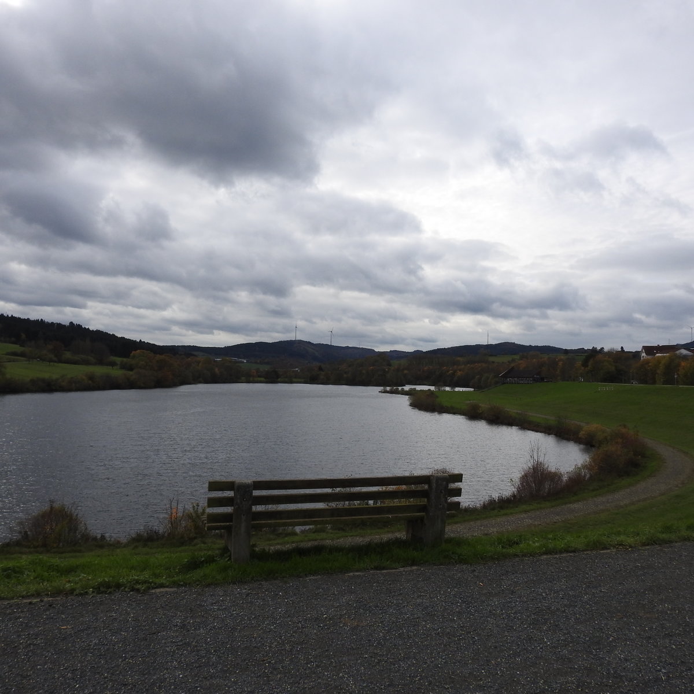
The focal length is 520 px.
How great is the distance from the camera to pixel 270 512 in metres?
7.70

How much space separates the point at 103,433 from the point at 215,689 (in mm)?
45695

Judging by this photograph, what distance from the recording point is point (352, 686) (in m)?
4.43

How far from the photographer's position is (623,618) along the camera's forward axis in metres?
5.88

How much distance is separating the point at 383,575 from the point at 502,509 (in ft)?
43.9

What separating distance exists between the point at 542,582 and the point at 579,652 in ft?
6.33

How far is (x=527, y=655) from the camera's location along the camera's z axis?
197 inches

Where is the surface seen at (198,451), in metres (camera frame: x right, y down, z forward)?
(-10.41, 7.33, 36.62)

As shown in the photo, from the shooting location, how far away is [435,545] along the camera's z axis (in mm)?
8344

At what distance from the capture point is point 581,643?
5266 millimetres

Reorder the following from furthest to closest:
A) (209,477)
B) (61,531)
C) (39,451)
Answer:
(39,451), (209,477), (61,531)

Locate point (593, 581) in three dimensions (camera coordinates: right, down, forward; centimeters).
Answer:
(331, 316, 705)

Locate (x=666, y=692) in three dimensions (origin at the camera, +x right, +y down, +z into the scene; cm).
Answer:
(272, 294, 446)

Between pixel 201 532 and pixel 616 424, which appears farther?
pixel 616 424

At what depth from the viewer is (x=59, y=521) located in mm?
16594

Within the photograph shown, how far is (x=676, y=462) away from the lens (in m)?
30.6

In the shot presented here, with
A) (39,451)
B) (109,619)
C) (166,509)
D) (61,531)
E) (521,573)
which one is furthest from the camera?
(39,451)

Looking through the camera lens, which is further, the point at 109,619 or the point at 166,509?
the point at 166,509

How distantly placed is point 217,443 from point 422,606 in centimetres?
3674

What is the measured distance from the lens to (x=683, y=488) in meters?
21.6

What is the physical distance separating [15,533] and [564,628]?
60.9 feet

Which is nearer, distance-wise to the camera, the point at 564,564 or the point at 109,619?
the point at 109,619

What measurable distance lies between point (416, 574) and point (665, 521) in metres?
9.56
